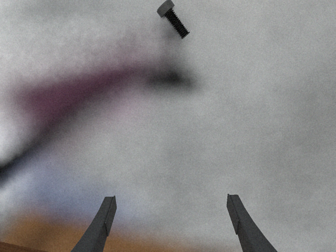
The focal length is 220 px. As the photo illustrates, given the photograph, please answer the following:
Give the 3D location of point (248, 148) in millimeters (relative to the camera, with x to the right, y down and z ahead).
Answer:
(91, 25, 252)

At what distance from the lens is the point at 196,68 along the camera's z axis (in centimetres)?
21.9

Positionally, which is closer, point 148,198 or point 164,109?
point 164,109

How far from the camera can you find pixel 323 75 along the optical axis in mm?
219

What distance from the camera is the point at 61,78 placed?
8.87 inches

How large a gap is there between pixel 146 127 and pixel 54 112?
0.328 feet

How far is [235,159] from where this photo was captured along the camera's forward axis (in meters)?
0.26

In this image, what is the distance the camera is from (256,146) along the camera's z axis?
0.822 feet

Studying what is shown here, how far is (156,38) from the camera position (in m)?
0.21

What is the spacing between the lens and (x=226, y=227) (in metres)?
0.30

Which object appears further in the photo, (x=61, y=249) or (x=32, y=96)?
(x=61, y=249)

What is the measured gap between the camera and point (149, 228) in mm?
301

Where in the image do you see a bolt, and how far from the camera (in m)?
(172, 17), 0.191 m

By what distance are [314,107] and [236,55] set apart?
0.10 metres

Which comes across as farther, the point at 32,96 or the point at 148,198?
the point at 148,198

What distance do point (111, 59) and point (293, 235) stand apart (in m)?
0.32

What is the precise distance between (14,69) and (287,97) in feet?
0.91

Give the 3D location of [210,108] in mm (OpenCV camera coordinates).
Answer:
(45, -19, 234)
